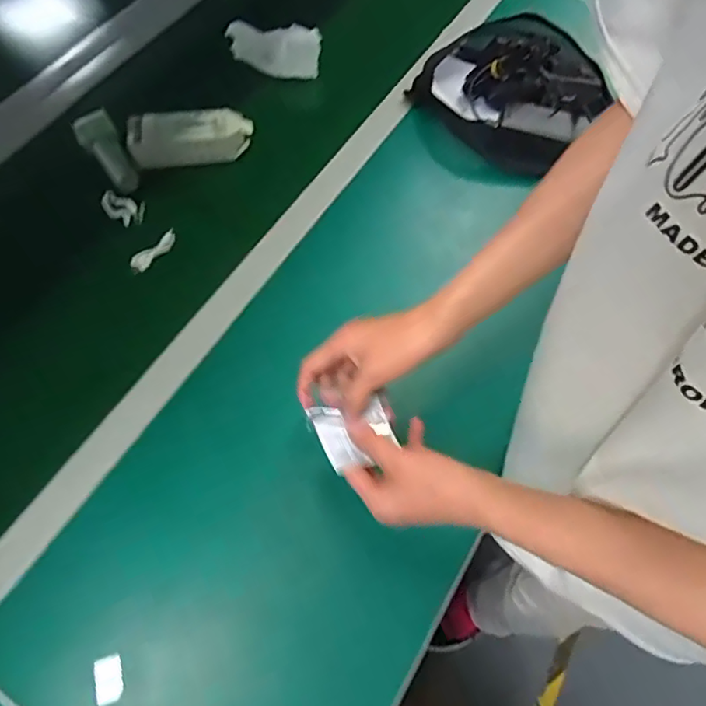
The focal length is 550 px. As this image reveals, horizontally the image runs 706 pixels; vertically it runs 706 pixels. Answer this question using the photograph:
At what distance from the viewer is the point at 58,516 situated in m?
0.537

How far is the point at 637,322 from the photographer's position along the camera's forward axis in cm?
34.5

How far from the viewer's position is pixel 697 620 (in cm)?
29.9

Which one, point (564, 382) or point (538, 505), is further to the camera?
point (564, 382)

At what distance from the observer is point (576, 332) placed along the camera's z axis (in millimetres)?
407

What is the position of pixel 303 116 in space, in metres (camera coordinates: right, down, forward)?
(-0.105, -0.506, 1.165)

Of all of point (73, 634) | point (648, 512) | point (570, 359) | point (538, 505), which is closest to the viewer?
point (648, 512)

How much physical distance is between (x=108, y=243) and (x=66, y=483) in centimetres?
29.7

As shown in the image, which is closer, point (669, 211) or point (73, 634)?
point (669, 211)

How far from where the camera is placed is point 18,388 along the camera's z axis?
67.7cm

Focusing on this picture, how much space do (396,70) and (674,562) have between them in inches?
46.30

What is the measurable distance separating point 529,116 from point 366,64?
1.860ft

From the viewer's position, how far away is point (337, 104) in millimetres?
1184

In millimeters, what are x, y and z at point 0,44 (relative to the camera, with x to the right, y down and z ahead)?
(-743, -650, 1150)

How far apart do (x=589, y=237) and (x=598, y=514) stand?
18.0 cm

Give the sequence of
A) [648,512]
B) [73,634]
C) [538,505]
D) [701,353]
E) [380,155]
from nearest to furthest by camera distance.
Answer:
[701,353] → [648,512] → [538,505] → [73,634] → [380,155]

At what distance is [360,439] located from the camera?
17.37 inches

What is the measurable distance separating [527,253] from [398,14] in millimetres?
941

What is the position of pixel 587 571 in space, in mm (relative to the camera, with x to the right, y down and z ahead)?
(144, 134, 335)

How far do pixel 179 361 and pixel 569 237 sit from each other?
422 mm

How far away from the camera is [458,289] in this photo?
428 millimetres

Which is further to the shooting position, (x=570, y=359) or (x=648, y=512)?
(x=570, y=359)

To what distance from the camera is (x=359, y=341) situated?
0.449 metres
